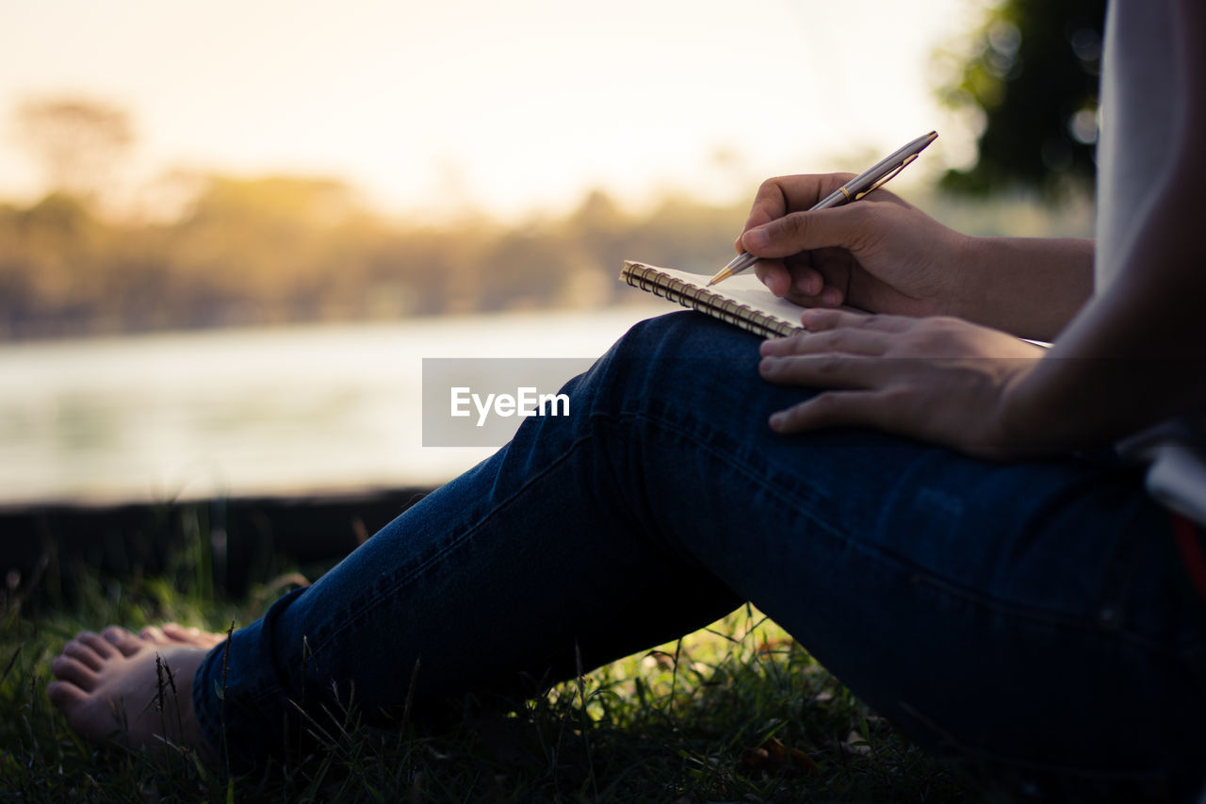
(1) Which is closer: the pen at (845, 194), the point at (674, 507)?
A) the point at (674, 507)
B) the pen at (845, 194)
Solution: A) the point at (674, 507)
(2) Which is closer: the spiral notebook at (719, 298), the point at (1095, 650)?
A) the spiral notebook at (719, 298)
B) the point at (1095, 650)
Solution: B) the point at (1095, 650)
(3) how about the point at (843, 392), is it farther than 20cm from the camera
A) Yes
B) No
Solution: A) Yes
